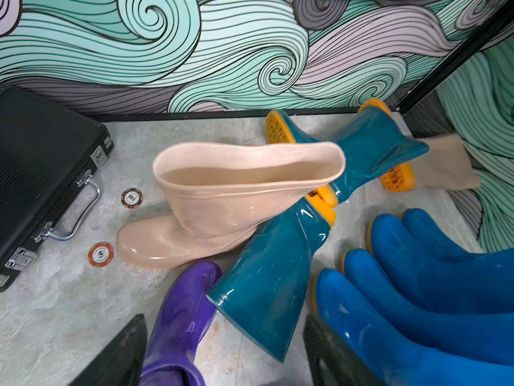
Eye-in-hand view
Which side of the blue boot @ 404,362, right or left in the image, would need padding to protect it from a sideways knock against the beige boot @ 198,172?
left
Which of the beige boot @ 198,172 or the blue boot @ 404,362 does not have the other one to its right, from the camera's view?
the blue boot
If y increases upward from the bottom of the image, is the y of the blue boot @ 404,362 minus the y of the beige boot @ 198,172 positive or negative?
negative
